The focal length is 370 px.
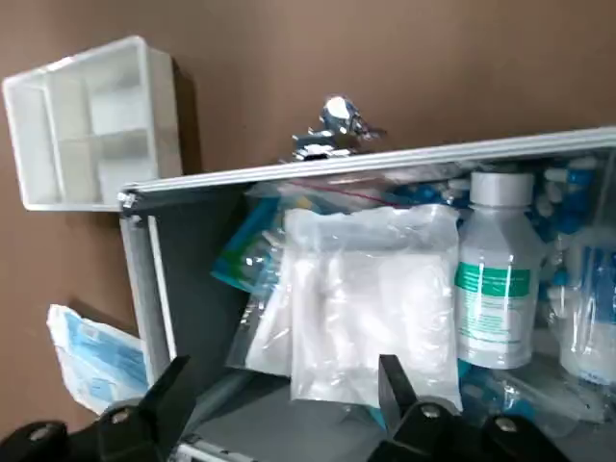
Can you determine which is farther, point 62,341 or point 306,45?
point 62,341

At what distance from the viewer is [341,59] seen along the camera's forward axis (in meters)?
0.257

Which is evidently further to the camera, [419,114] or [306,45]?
[306,45]

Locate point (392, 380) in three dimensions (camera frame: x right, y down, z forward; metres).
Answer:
(0.027, 0.047, 0.119)

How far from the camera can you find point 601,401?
0.658ft

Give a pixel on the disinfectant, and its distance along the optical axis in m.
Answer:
[493,290], 0.182 m

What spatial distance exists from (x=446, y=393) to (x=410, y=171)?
11.9 cm

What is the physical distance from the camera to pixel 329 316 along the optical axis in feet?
0.687

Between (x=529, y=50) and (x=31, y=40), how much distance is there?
20.04 inches

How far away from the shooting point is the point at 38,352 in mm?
552

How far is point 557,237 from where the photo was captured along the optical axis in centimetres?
18.6

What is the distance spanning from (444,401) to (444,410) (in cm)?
10.8

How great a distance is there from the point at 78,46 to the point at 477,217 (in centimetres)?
42.9

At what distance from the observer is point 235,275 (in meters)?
0.248

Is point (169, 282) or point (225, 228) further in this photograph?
point (225, 228)

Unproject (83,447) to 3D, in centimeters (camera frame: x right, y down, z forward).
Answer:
(-5.8, 5.5, 9.5)

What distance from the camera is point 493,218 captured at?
0.185 m

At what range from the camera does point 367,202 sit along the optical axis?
0.236 m
